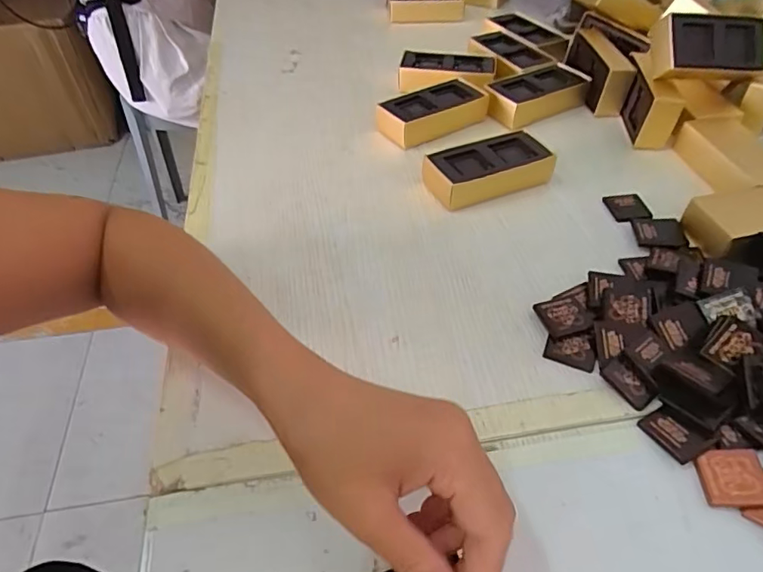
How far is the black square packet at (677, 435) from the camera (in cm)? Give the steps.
Endpoints: (653, 410), (703, 453)
Actual span ≈ 4.0 cm
Apparent span = √((703 − 653)² + (453 − 410)²) = 66 px
Focal length ≈ 520 px
Depth = focal length × actual span / apparent span = 520 × 4.0 / 66 = 31.5 cm
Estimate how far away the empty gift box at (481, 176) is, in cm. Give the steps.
Endpoints: (426, 187), (549, 150)
Actual span ≈ 12.3 cm
Apparent span = √((549 − 426)² + (187 − 150)²) = 128 px
Depth = focal length × actual span / apparent span = 520 × 12.3 / 128 = 50.0 cm
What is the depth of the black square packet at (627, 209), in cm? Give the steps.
Endpoints: (602, 198), (652, 217)
Actual span ≈ 4.9 cm
Apparent span = √((652 − 602)² + (217 − 198)²) = 53 px
Depth = focal length × actual span / apparent span = 520 × 4.9 / 53 = 48.1 cm
